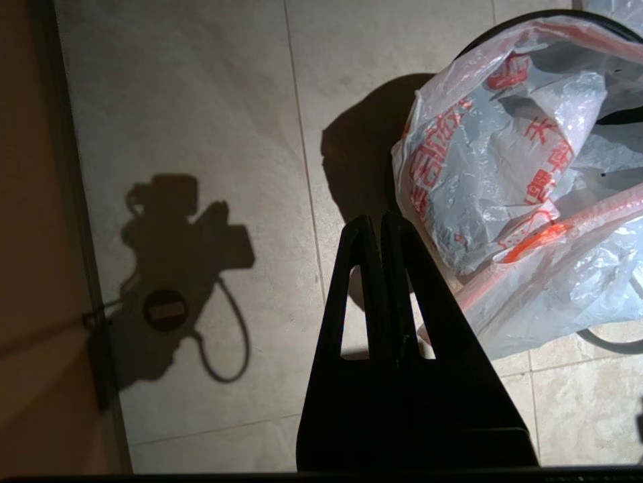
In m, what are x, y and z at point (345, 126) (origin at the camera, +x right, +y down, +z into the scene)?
(0.034, -0.162, 0.615)

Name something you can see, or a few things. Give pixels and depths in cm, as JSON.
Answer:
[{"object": "bag", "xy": [512, 168], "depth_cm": 34.5}]

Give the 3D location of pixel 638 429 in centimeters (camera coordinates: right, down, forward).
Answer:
(51.6, 30.6, 67.6)

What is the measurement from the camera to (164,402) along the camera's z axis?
612mm

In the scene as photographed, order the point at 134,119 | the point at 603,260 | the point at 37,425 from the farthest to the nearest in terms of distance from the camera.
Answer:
1. the point at 134,119
2. the point at 37,425
3. the point at 603,260

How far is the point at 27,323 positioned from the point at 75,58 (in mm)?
349

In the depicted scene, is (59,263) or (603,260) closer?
(603,260)

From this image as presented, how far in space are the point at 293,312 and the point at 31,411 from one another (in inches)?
12.47

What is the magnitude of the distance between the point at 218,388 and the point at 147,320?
13.7cm

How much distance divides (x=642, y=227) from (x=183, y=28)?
1.871 feet

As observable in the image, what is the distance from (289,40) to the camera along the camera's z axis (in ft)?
1.960

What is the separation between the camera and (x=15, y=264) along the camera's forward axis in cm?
43.2

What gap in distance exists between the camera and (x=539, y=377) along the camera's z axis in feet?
2.166

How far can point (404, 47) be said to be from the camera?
615 millimetres

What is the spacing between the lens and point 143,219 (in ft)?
1.967

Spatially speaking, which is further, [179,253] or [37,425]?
[179,253]

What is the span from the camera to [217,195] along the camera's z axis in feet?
1.985

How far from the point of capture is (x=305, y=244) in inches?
24.36
